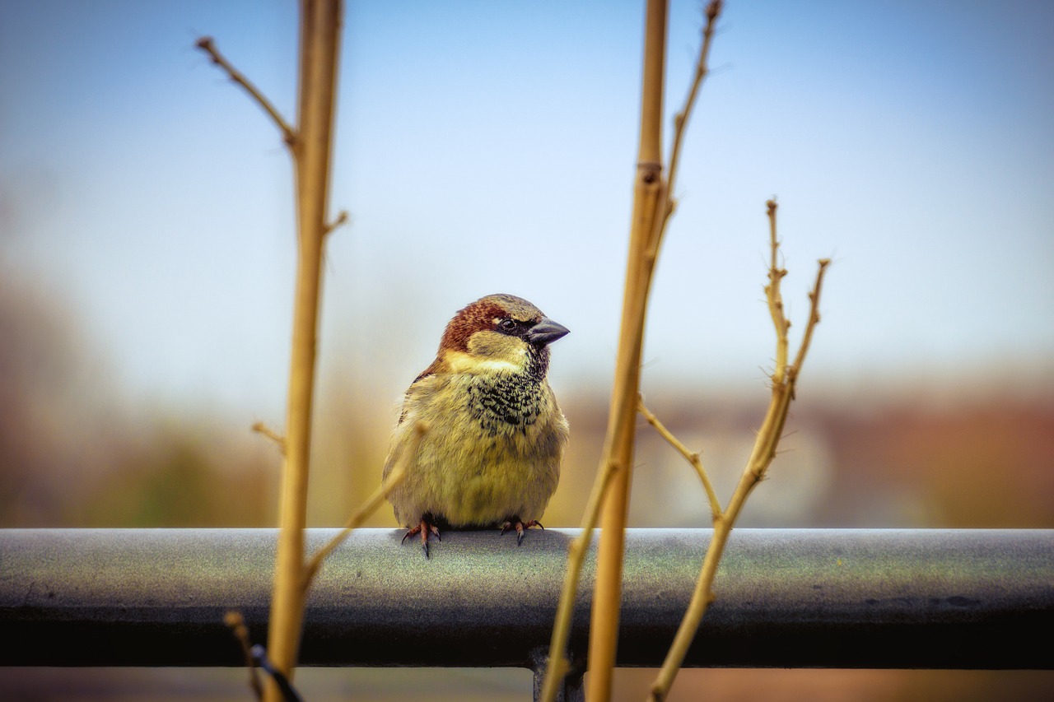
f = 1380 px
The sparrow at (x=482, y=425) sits 46 centimeters from the camera.
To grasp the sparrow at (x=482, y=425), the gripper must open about 6 centimeters.
